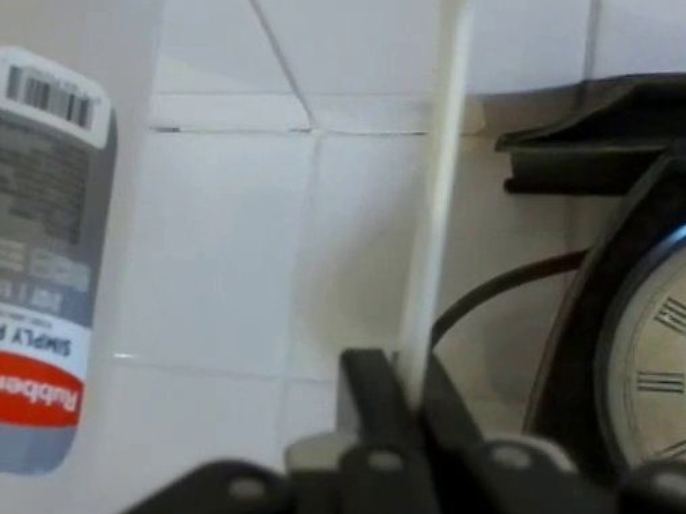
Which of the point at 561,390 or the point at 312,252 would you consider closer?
the point at 561,390

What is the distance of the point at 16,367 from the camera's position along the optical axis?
226 millimetres

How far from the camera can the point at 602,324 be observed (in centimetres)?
34.7

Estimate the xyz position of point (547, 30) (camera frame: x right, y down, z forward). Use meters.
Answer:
(0.067, -0.075, 0.346)

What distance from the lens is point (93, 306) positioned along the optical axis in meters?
0.251

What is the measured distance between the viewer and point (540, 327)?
39.3cm

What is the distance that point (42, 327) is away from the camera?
0.233m

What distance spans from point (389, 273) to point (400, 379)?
0.274m

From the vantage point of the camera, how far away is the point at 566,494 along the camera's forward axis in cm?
12.1

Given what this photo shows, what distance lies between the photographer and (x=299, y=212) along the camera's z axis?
17.41 inches

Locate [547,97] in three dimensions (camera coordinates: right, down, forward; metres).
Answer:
(0.076, -0.060, 0.391)

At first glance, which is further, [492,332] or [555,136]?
[492,332]

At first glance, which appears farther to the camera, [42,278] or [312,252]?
[312,252]

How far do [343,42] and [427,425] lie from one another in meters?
0.250

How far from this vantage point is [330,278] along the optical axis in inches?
17.04

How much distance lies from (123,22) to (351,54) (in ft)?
0.404

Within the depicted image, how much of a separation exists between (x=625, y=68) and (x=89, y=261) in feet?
0.693
